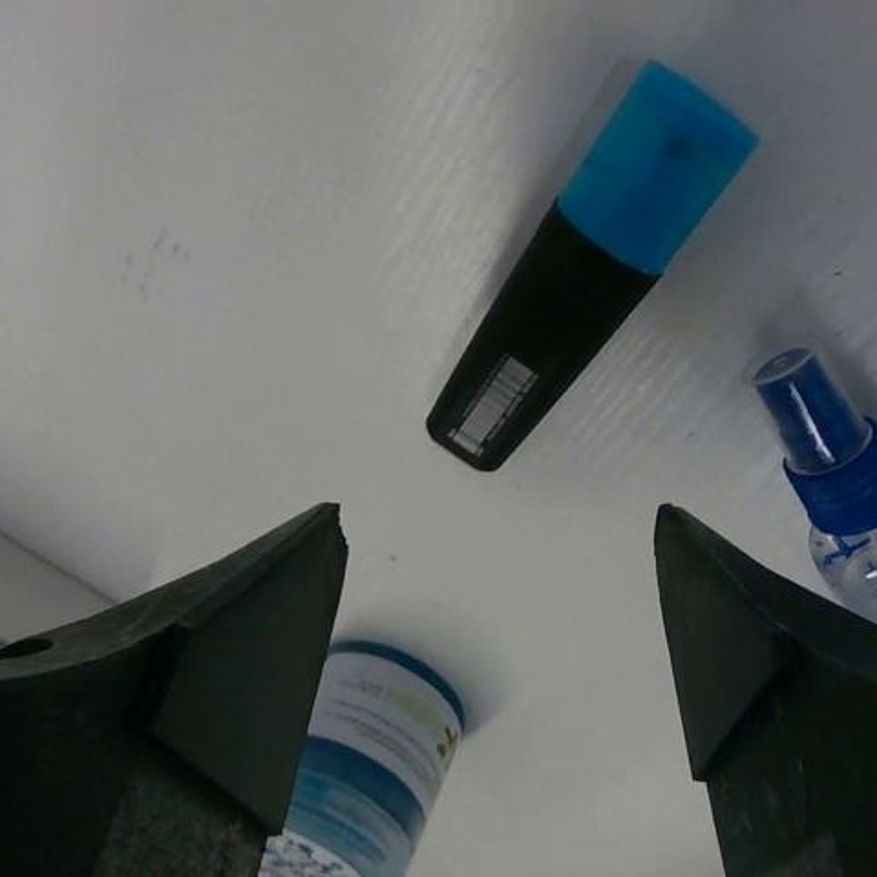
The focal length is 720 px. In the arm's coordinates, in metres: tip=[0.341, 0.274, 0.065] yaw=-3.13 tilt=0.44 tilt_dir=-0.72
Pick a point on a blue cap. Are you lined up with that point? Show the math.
Blue cap: pixel (669, 150)
Spot straight below the gripper: (565, 411)
Error right in the picture ≈ 0.022 m
Error up in the picture ≈ 0.069 m
Picture right, in the arm's axes = (cos(yaw), sin(yaw)) = (cos(-3.13), sin(-3.13)) = (-1.000, -0.012)
Picture up, in the arm's axes = (-sin(yaw), cos(yaw)) = (0.012, -1.000)
Move = error right * picture right + error up * picture up = 0.022 * (-1.000, -0.012) + 0.069 * (0.012, -1.000) = (-0.021, -0.069) m
Goal = tip + move = (0.341, 0.274) + (-0.021, -0.069) = (0.320, 0.205) m
Distance to move = sqrt((-0.021)^2 + (-0.069)^2) = 0.072 m
Lined up (within 0.02 m)? 0.072 >= 0.02, so no
